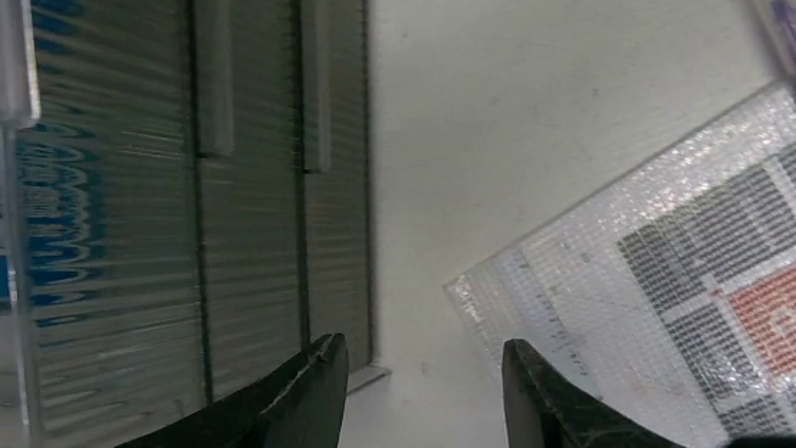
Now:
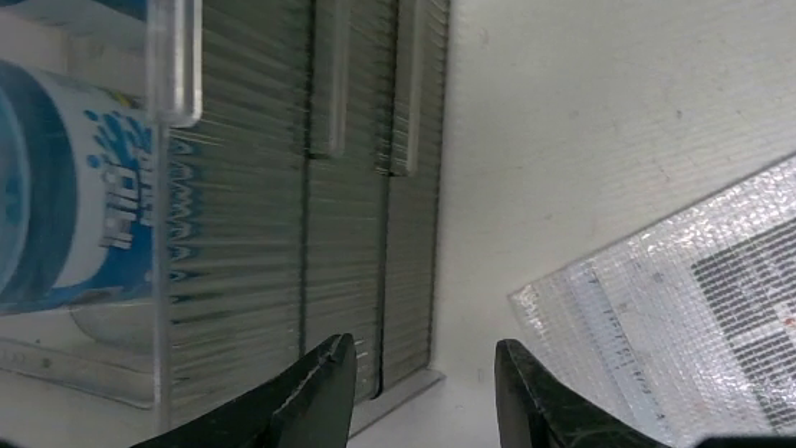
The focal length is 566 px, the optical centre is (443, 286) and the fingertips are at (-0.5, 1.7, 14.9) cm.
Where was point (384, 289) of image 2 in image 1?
[307, 288]
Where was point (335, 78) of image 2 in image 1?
[216, 75]
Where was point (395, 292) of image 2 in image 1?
[322, 290]
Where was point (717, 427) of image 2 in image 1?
[657, 405]
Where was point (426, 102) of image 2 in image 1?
[341, 98]
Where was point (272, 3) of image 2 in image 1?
[140, 5]
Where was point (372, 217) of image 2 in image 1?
[288, 215]
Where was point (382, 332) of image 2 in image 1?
[309, 331]
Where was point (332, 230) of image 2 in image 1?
[234, 230]
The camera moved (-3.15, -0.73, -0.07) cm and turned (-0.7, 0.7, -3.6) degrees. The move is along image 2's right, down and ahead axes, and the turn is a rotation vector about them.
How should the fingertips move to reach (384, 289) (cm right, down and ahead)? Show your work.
In image 1: (307, 288)
Lens distortion: small
Corrected for the turn = (307, 288) rotated by (0.7, -0.7, 3.6) degrees = (300, 272)
Disparity in x = 300 − 384 = -84 px
Pixels from centre = 300 − 443 = -143 px
Depth = (focal length × move right − pixels from centre × move ahead) / disparity = (566 × (-3.15) − (-143) × (-0.07)) / (-84) = (-1782.9 − 10.01) / (-84) = -1792.91 / (-84) = 21.3 cm
Right of the camera = (x − centre x) × depth / focal length = (384 − 443) × 21.3 / 566 = -2.2 cm
Down from the camera = (y − centre y) × depth / focal length = (289 − 286) × 21.3 / 566 = 0.1 cm
From the fingertips = (right, down, depth) − fingertips = (-2.2, 0.1, 21.3) − (-0.5, 1.7, 14.9) = (-1.7, -1.6, 6.4) cm
Is that point where the fingertips would close? no
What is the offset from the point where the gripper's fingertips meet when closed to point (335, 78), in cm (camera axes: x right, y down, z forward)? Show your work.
In image 1: (216, 75)
Lens distortion: small
Corrected for the turn = (216, 75) rotated by (0.7, -0.7, 3.6) degrees = (221, 52)
Disparity in x = 221 − 335 = -114 px
Pixels from centre = 221 − 443 = -222 px
Depth = (focal length × move right − pixels from centre × move ahead) / disparity = (566 × (-3.15) − (-222) × (-0.07)) / (-114) = (-1782.9 − 15.54) / (-114) = -1798.44 / (-114) = 15.8 cm
Right of the camera = (x − centre x) × depth / focal length = (335 − 443) × 15.8 / 566 = -3.0 cm
Down from the camera = (y − centre y) × depth / focal length = (78 − 286) × 15.8 / 566 = -5.8 cm
From the fingertips = (right, down, depth) − fingertips = (-3.0, -5.8, 15.8) − (-0.5, 1.7, 14.9) = (-2.5, -7.5, 0.9) cm
Is that point where the fingertips would close? no
